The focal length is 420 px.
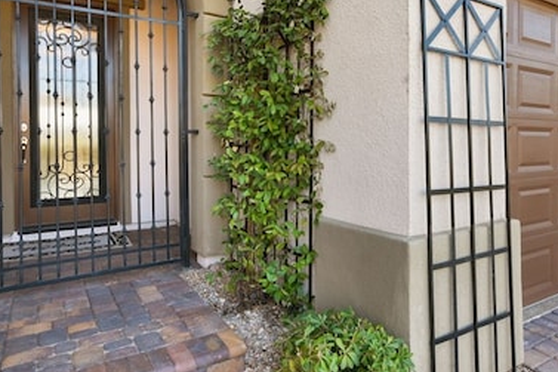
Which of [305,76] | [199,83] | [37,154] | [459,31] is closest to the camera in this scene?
[459,31]

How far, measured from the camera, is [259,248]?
270 cm

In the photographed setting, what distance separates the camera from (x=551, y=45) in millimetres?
2900

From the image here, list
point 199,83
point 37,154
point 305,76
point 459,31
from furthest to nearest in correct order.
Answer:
1. point 37,154
2. point 199,83
3. point 305,76
4. point 459,31

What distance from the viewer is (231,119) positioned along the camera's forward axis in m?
2.90

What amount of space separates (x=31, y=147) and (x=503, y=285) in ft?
13.5

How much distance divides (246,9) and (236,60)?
0.46 meters

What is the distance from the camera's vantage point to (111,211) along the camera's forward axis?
4.66m

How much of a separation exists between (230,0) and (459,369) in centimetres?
304

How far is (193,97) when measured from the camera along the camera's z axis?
11.5ft

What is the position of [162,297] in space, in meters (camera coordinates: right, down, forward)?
(-0.75, 0.72, 3.00)

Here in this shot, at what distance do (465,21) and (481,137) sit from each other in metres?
0.60

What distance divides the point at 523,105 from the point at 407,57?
5.25 feet

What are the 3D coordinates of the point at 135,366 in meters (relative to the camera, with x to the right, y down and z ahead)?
(-0.66, 0.85, 2.20)

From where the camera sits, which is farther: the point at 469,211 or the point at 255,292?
the point at 255,292

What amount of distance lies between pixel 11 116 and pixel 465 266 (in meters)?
4.09

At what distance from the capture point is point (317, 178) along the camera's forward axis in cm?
247

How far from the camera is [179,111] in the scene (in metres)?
3.51

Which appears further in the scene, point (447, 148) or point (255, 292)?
point (255, 292)

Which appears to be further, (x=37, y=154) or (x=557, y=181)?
(x=37, y=154)

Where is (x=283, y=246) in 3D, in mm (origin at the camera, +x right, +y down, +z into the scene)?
(45, 370, 2669)

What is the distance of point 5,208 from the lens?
13.6 ft

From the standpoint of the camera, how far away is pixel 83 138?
439 centimetres
